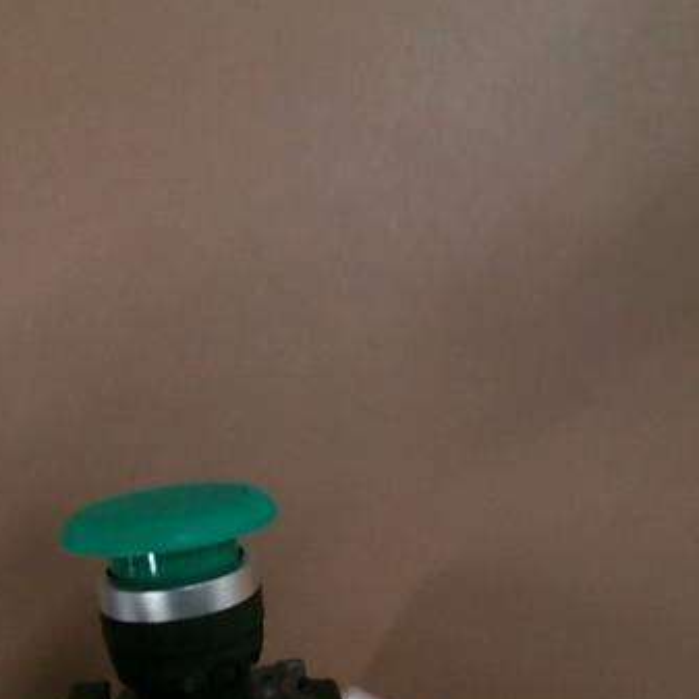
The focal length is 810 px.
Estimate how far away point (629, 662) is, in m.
0.368
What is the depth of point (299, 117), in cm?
34.8
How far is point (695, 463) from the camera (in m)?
0.359
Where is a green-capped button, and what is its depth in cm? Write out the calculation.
Pixel: (171, 536)
Opposite edges: (73, 553), (273, 519)
Size in pixels = sqrt((273 - 73)**2 + (553 - 519)**2) = 203 px
Real size ~ 3.5 cm
Depth = focal length * real size / size in pixels = 810 * 3.5 / 203 = 14.0 cm
